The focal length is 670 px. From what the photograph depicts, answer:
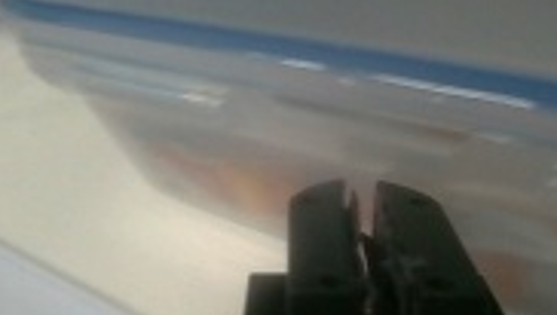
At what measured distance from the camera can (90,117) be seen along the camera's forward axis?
223 millimetres

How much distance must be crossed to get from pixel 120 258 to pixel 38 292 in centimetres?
3.6

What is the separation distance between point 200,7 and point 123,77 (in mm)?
23

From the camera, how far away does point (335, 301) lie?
0.077 metres

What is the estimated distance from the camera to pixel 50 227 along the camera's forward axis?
0.640 feet

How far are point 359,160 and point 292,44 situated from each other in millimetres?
23

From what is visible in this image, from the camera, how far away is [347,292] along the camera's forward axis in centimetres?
7.7

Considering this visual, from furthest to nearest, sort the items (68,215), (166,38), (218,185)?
(68,215)
(218,185)
(166,38)

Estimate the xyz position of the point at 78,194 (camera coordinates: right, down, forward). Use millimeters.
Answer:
(-60, 11, 200)

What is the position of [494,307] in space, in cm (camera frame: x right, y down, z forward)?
(2.5, 1.8, 7.6)

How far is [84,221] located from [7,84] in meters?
0.087

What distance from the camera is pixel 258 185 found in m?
0.140

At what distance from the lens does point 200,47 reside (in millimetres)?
116

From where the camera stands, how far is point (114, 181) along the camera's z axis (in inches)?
7.85

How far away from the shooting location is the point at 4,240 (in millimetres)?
198

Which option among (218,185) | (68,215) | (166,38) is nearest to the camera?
(166,38)

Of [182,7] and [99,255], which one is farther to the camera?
[99,255]

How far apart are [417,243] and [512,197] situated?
14 millimetres

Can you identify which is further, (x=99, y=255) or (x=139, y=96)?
(x=99, y=255)

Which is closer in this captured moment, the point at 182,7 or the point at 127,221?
the point at 182,7

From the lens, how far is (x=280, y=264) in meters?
0.161

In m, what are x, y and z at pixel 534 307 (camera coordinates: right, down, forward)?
(0.044, 0.026, 0.112)

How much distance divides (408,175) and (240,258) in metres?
0.082
